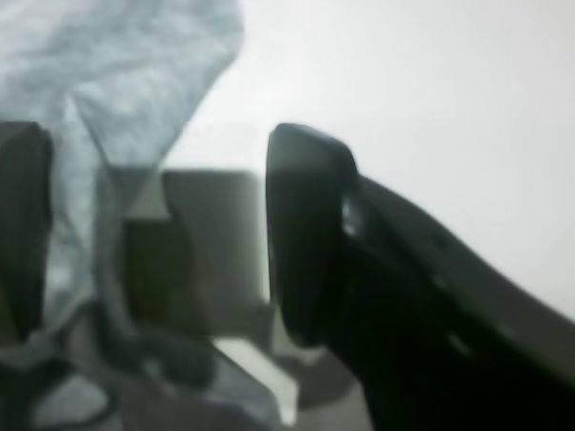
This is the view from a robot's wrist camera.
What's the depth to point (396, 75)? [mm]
145mm.
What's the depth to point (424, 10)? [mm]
145mm.
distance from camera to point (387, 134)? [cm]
14.5cm.
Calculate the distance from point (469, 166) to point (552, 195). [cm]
2.2cm.
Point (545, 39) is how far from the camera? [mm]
149mm.
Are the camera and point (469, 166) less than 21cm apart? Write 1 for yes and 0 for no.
1
